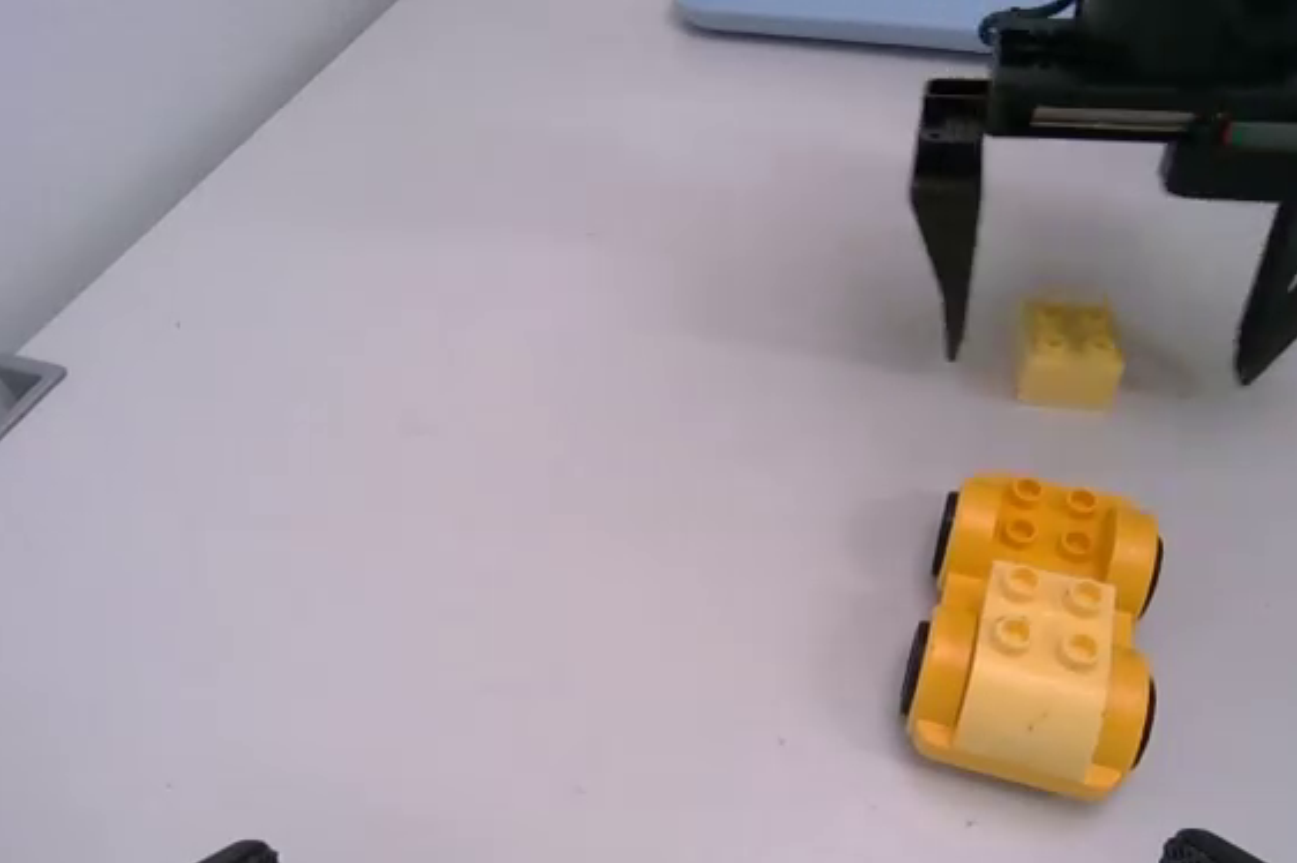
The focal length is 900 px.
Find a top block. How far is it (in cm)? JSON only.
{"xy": [1037, 693], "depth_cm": 21.6}
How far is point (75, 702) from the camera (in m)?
0.27
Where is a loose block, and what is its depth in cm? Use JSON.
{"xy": [1067, 358], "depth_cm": 30.9}
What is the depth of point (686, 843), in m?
0.24
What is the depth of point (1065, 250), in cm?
37.3
